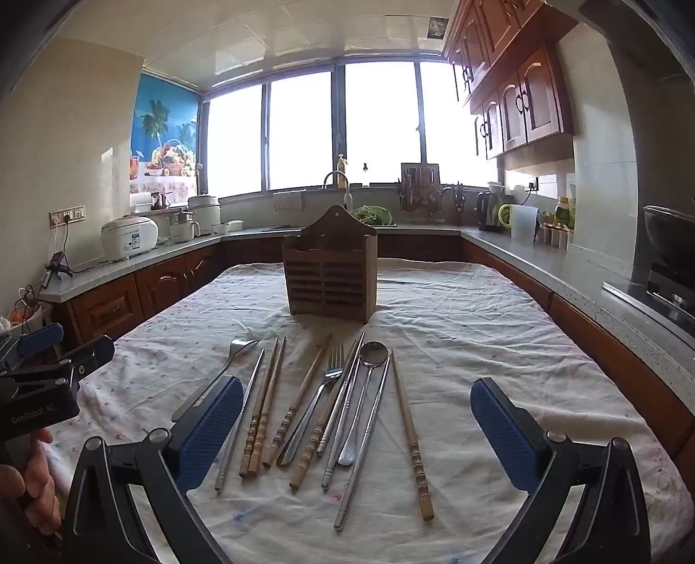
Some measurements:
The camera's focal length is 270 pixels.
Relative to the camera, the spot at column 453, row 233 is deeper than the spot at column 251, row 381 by 107.3 centimetres.
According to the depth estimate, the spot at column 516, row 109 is 96.8 centimetres from the camera.
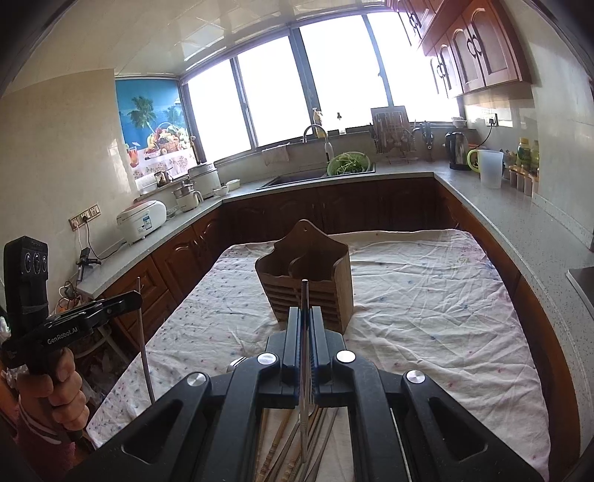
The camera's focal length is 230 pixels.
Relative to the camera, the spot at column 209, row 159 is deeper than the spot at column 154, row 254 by 120.2 centimetres.
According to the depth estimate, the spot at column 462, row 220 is 72.3 centimetres from the camera.
